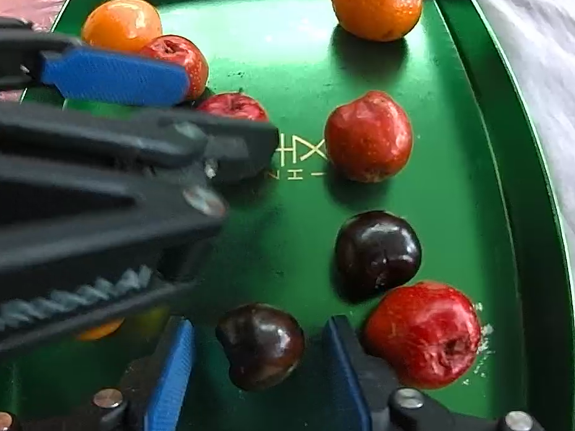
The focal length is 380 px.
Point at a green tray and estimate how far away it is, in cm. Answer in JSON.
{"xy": [504, 73], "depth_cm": 12.5}
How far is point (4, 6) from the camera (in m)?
0.22
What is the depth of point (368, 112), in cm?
12.2
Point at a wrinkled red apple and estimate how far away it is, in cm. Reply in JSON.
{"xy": [423, 333], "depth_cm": 9.4}
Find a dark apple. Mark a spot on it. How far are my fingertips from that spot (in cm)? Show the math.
Where the fingertips would meet: at (261, 331), depth ≈ 12.9 cm
Dark apple: at (260, 345), depth ≈ 10.7 cm
Ahead = object depth - fingertip depth = 10.7 - 12.9 = -2.2 cm
Right of the fingertips ≈ -0.1 cm
Down from the fingertips ≈ -0.2 cm
Distance = sqrt(ahead^2 + right^2 + down^2) = sqrt((-2.2)^2 + (-0.1)^2 + (-0.2)^2) = 2.2 cm
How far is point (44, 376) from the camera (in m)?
0.13
